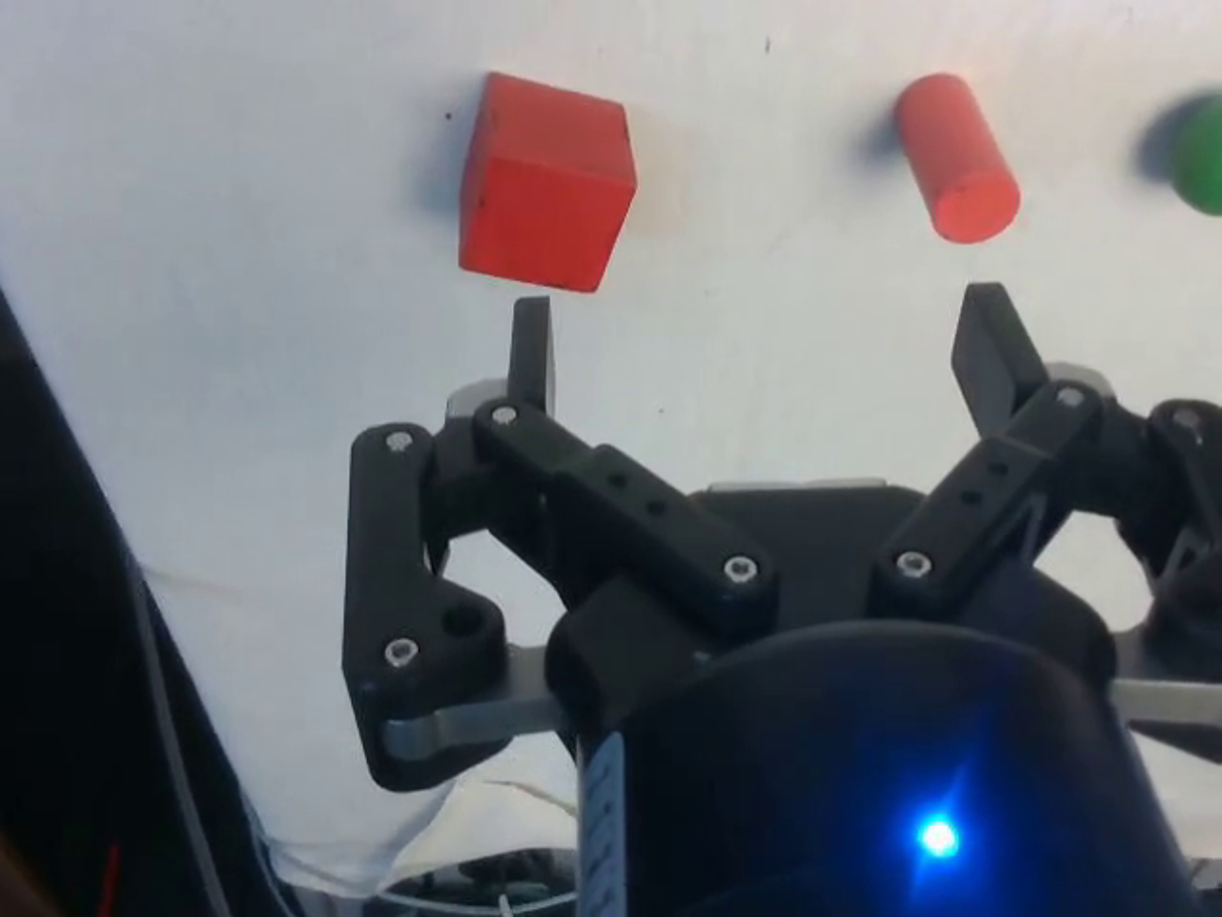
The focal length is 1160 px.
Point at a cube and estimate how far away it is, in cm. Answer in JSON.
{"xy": [548, 180], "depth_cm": 37.7}
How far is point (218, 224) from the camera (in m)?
0.440
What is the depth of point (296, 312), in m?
0.474
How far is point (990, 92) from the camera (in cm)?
42.4
